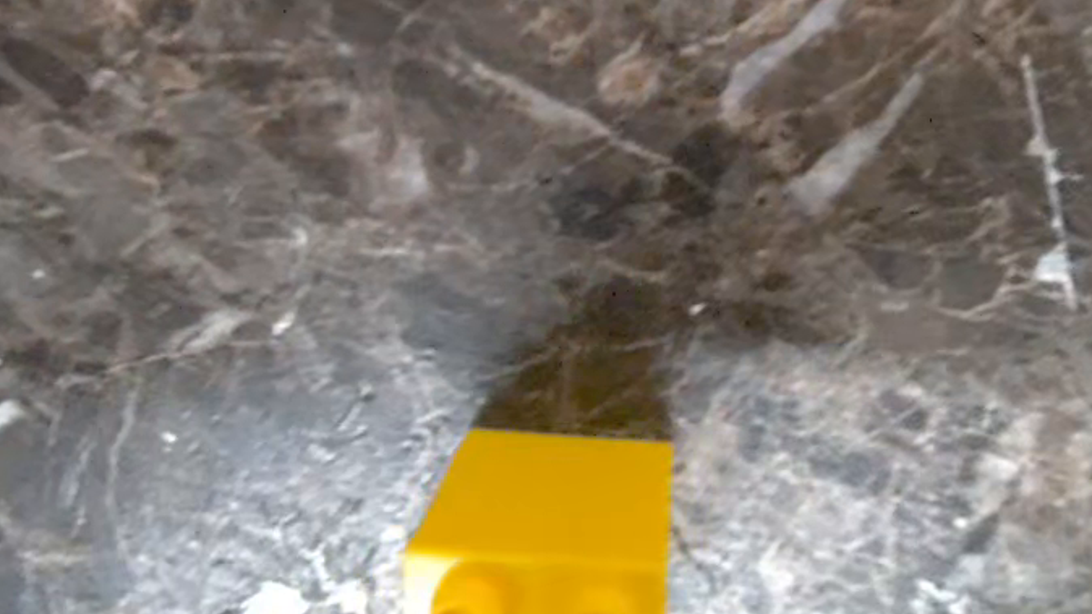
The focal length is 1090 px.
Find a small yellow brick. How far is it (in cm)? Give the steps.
Location: (532, 579)
Endpoints: (402, 595), (663, 608)
Size in the image = √((663 − 402)² + (608 − 595)²) = 261 px
Real size ≈ 3.1 cm
Distance from the camera = focal length × real size / size in the image = 1090 × 3.1 / 261 = 12.9 cm
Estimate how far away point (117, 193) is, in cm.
16.2
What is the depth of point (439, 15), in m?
0.15
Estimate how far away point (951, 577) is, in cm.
16.9
